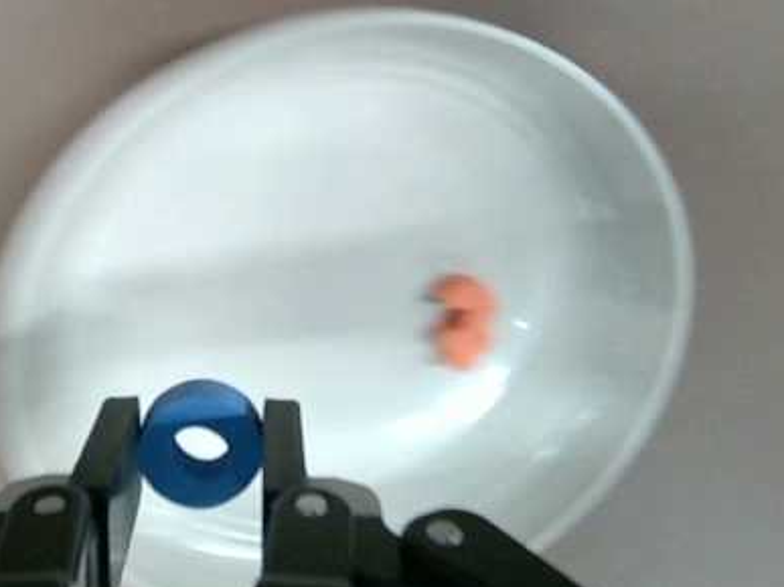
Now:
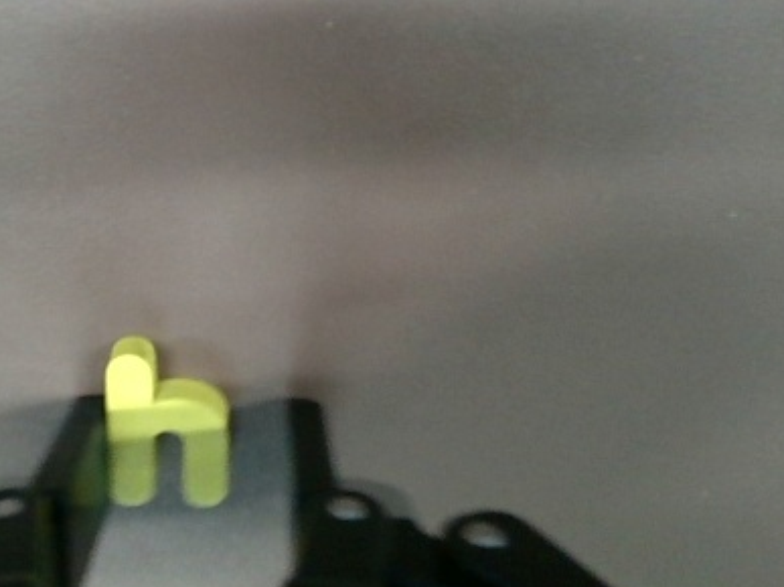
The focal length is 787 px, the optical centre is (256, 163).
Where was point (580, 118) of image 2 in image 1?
out of view
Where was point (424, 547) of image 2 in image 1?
on the gripper
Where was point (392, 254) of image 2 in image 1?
out of view
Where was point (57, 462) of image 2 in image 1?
on the gripper
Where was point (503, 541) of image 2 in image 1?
on the gripper
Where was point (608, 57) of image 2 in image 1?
out of view
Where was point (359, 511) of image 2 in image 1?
on the gripper
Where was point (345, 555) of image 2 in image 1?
on the gripper
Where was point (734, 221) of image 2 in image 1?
out of view
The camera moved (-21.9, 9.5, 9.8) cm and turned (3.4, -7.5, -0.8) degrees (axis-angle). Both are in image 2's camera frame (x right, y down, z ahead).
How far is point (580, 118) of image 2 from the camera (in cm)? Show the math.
In image 1: out of view, so can't triangulate
Estimated depth ≈ 14.0 cm
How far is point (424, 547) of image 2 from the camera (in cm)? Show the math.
In image 1: it moves with the camera, so can't triangulate
Estimated depth ≈ 11.4 cm
